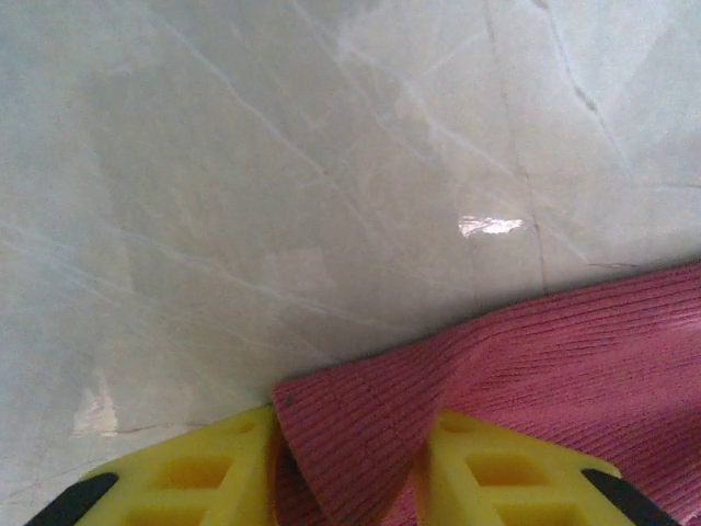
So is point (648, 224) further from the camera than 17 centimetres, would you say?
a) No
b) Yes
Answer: a) No
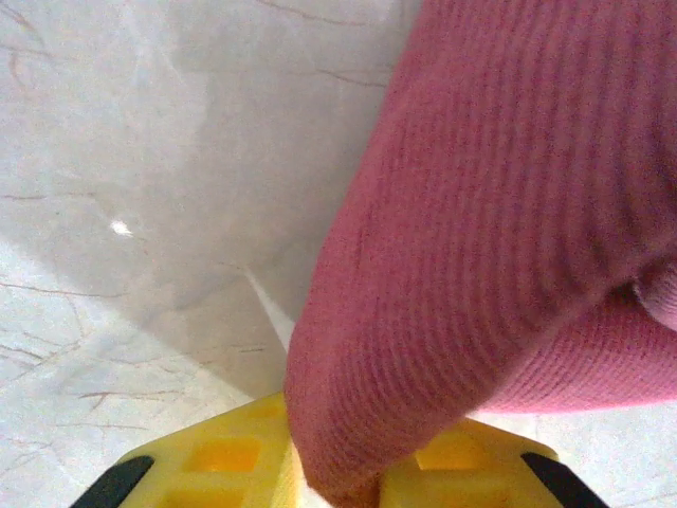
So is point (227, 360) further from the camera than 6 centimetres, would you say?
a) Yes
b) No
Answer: a) Yes
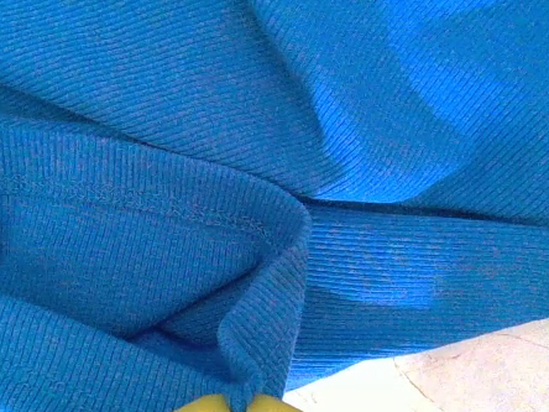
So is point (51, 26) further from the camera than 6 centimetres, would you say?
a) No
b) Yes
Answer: b) Yes
